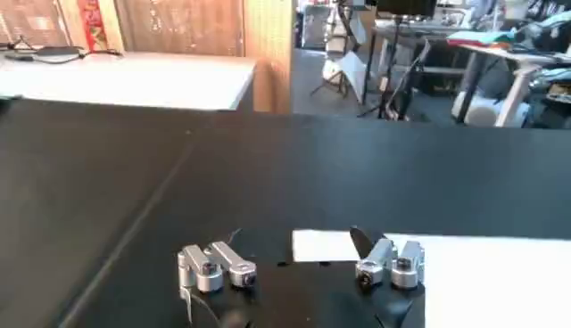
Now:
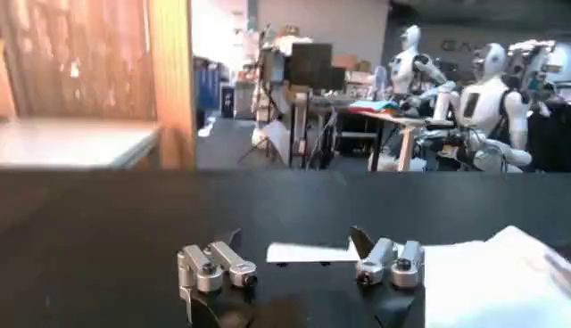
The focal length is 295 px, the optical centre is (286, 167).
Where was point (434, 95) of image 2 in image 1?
[564, 22]
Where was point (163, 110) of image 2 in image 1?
[252, 43]
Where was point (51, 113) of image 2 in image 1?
[150, 48]
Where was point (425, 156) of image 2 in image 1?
[529, 99]
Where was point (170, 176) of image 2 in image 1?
[294, 126]
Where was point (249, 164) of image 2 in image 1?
[319, 100]
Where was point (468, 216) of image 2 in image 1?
out of view
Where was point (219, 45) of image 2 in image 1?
out of view
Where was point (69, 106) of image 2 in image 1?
[165, 40]
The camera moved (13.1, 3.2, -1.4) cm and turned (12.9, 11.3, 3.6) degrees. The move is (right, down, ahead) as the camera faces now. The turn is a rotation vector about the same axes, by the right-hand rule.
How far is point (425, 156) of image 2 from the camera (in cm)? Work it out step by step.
Match in image 1: (529, 99)
Lens distortion: small
Corrected for the turn = (529, 99) rotated by (-12.9, -11.3, -3.6) degrees = (437, 160)
Parallax in x = 437 - 425 = 12 px
Pixels from centre = 437 - 286 = 151 px
Depth = (focal length * move right - pixels from centre * move ahead) / parallax = (295 * 13.1 - 151 * (-1.4)) / 12 = (3864.5 - (-211.4)) / 12 = 4075.9 / 12 = 339.7 cm
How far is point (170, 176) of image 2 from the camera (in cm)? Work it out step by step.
Match in image 1: (294, 126)
Lens distortion: small
Corrected for the turn = (294, 126) rotated by (-12.9, -11.3, -3.6) degrees = (235, 194)
Parallax in x = 235 - 170 = 65 px
Pixels from centre = 235 - 286 = -51 px
Depth = (focal length * move right - pixels from centre * move ahead) / parallax = (295 * 13.1 - (-51) * (-1.4)) / 65 = (3864.5 - 71.4) / 65 = 3793.1 / 65 = 58.4 cm
